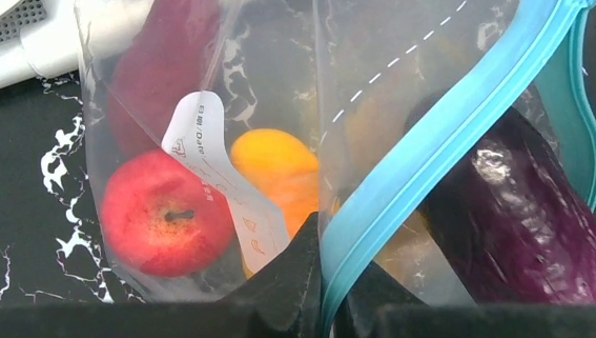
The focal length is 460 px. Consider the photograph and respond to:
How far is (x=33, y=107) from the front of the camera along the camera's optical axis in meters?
0.32

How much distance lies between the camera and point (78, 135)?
1.036ft

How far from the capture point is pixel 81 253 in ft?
1.03

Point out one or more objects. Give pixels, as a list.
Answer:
- red apple (161, 212)

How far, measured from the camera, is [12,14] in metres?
0.28

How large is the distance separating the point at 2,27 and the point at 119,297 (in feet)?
0.60

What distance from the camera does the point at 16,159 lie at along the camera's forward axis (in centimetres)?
31.5

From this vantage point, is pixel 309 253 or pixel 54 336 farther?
pixel 309 253

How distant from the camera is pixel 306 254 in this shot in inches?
4.19

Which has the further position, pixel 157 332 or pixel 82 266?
pixel 82 266

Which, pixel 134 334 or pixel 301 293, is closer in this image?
pixel 134 334

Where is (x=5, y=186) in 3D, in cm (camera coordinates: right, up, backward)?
(-19.3, -1.2, -31.5)

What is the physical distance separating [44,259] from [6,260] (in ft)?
0.08

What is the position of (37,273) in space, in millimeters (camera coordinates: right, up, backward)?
(-173, -69, -315)

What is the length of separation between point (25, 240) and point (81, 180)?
0.176 feet

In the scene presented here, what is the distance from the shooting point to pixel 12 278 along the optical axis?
1.032 feet

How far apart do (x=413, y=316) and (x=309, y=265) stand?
0.07 meters

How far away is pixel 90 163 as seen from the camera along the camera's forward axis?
12.20 inches
